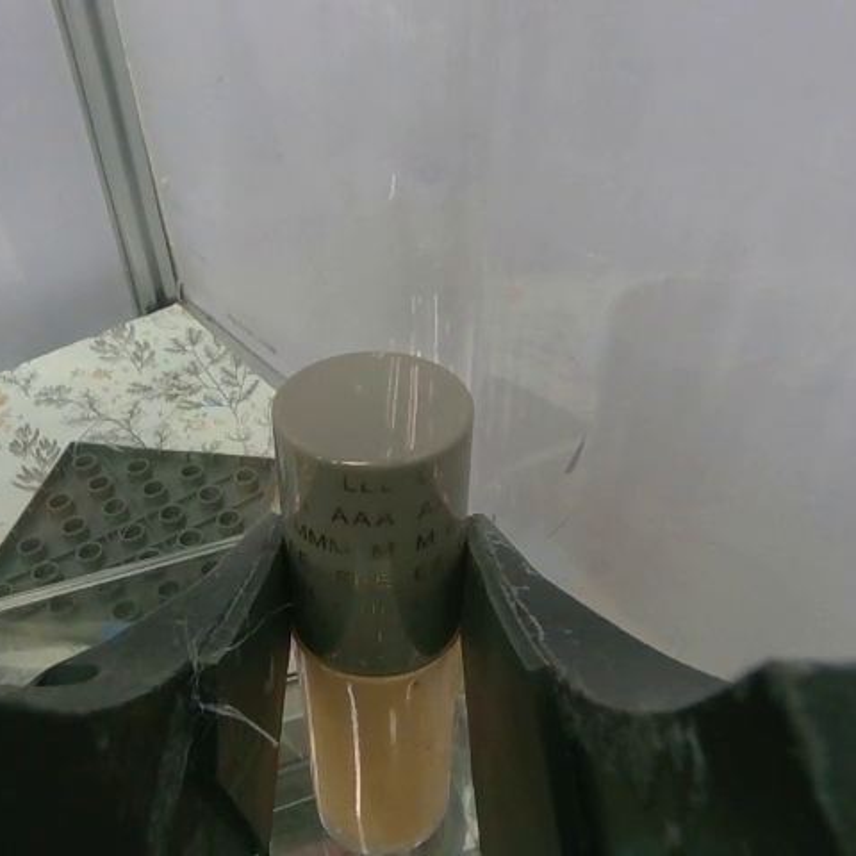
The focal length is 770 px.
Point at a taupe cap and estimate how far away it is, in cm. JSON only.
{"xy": [375, 409], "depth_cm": 11.5}
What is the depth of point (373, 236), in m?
0.379
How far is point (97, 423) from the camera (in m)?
0.484
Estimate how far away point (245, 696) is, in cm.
9.2
